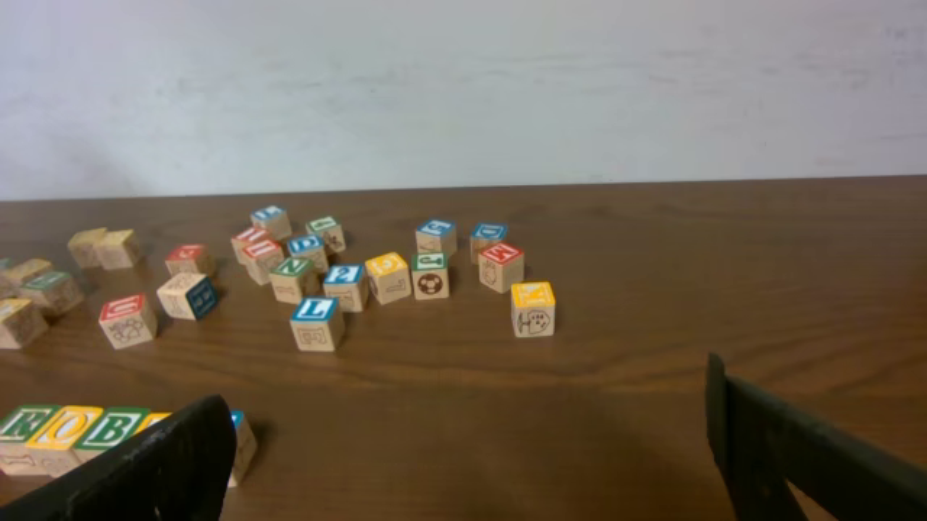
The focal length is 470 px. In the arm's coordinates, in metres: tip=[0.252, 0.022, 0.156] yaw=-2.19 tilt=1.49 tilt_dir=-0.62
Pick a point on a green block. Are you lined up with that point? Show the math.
Green block: at (26, 418)
Going straight down, the gripper lands: below the image
Error right in the image ≈ -0.272 m
Error up in the image ≈ 0.133 m
Image right, in the arm's axes = (cos(yaw), sin(yaw)) = (cos(-2.19), sin(-2.19)) = (-0.580, -0.814)
Image up, in the arm's axes = (-sin(yaw), cos(yaw)) = (0.814, -0.580)
Move = error right × image right + error up × image up = -0.272 × (-0.580, -0.814) + 0.133 × (0.814, -0.580) = (0.266, 0.144) m
Goal = tip + move = (0.252, 0.022) + (0.266, 0.144) = (0.518, 0.166) m
Length of the move = √(0.266² + 0.144²) = 0.302 m
Lined up (within 0.02 m)? 0.302 ≥ 0.02, so no
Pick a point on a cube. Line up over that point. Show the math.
Cube: at (316, 320)
Going straight down, the gripper lands: below the image
Error right in the image ≈ -0.115 m
Error up in the image ≈ 0.214 m
Image right, in the arm's axes = (cos(yaw), sin(yaw)) = (cos(-2.19), sin(-2.19)) = (-0.580, -0.814)
Image up, in the arm's axes = (-sin(yaw), cos(yaw)) = (0.814, -0.580)
Move = error right × image right + error up × image up = -0.115 × (-0.580, -0.814) + 0.214 × (0.814, -0.580) = (0.241, -0.031) m
Goal = tip + move = (0.252, 0.022) + (0.241, -0.031) = (0.493, -0.009) m
Length of the move = √(0.241² + (-0.031)²) = 0.243 m
Lined up before the move (within 0.02 m)? 0.243 ≥ 0.02, so no
